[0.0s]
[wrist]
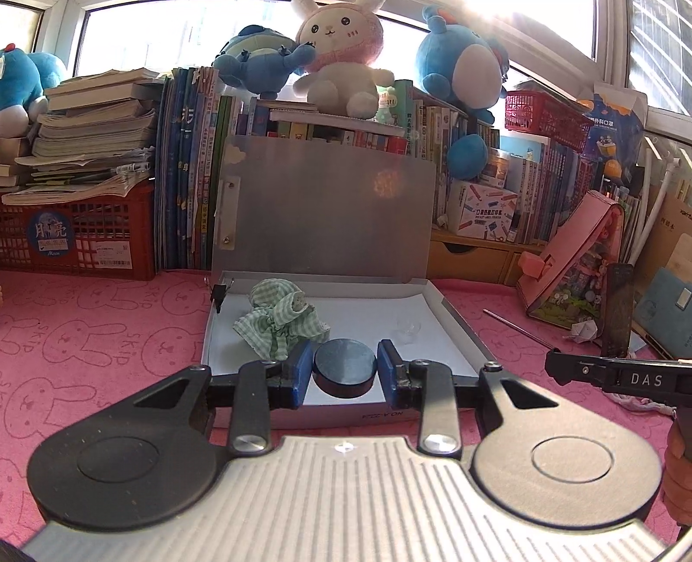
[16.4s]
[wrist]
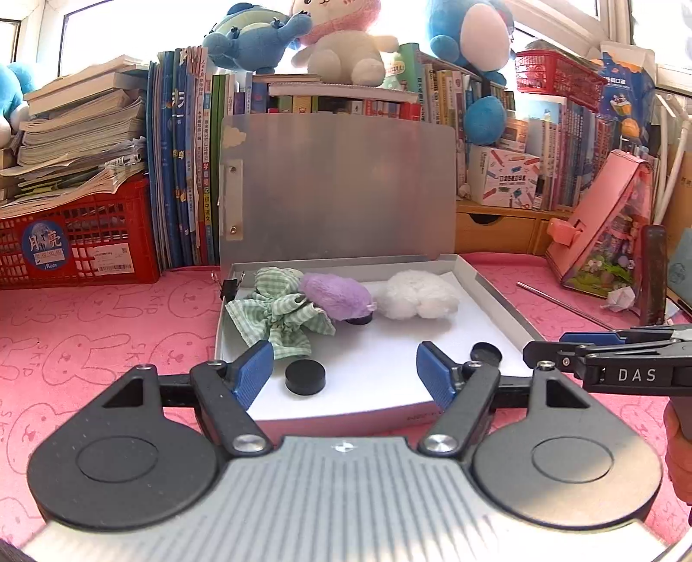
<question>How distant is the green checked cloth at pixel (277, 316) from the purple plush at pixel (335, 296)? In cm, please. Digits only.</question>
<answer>5.5</answer>
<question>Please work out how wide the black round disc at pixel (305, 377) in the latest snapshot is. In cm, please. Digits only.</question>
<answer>3.3</answer>
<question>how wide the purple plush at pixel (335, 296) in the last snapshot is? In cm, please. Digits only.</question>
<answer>4.1</answer>
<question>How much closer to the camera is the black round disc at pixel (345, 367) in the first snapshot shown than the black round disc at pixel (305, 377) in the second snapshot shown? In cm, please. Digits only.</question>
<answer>12.1</answer>
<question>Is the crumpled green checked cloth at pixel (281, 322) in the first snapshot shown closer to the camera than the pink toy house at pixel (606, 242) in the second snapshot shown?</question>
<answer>yes</answer>
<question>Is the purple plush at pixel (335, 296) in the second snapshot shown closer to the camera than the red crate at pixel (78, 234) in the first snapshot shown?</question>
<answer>yes</answer>
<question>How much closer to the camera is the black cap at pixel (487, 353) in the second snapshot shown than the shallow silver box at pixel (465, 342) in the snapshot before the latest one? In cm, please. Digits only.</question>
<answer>8.3</answer>
